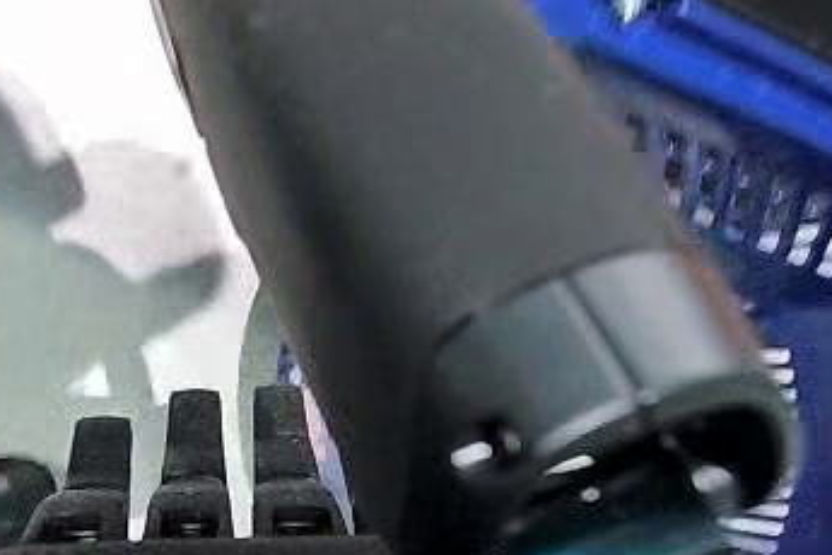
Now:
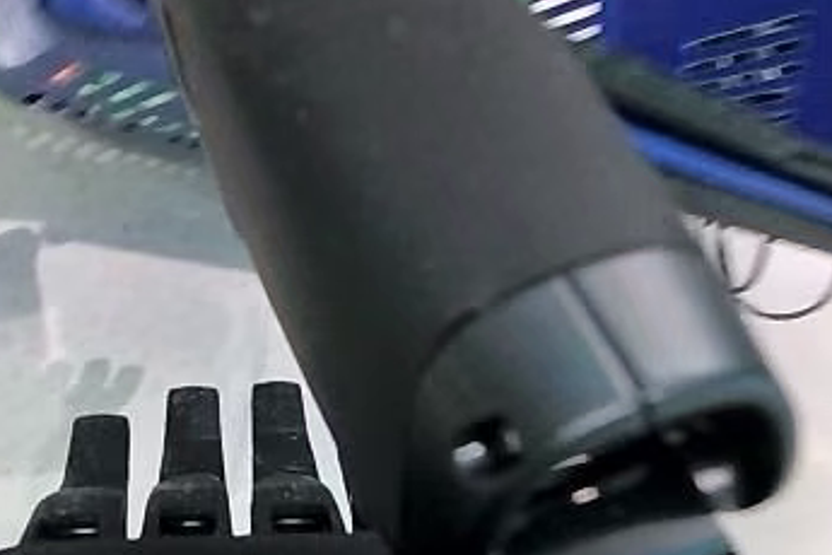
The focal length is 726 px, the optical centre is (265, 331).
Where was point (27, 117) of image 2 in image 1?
hidden
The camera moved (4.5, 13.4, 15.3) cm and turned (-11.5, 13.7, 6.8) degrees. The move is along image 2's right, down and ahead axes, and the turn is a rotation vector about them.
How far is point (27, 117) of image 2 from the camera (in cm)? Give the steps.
Match in image 1: hidden, so can't triangulate
Depth ≈ 47.2 cm
